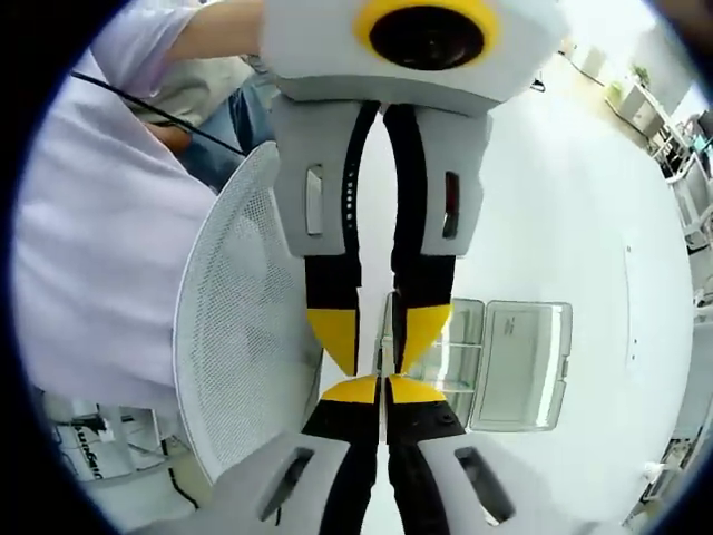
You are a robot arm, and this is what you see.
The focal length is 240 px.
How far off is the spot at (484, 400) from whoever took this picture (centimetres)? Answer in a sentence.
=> The z-distance from the camera to the spot at (484, 400) is 22.1 centimetres.
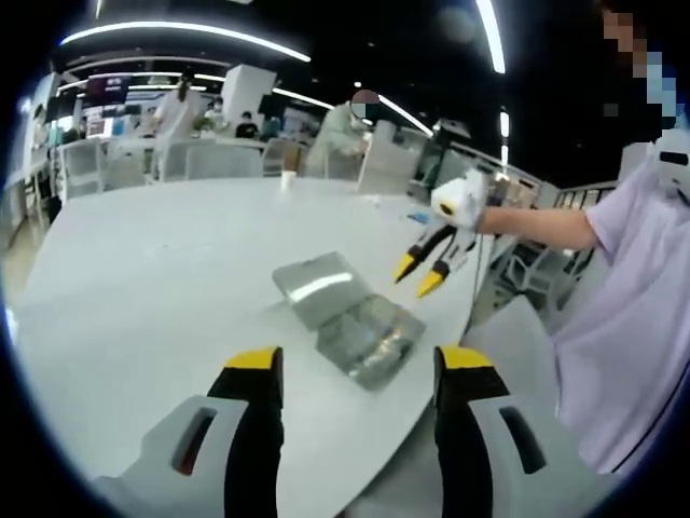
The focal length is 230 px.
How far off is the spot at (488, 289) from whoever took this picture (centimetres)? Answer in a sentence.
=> The z-distance from the camera to the spot at (488, 289) is 235.0 centimetres.
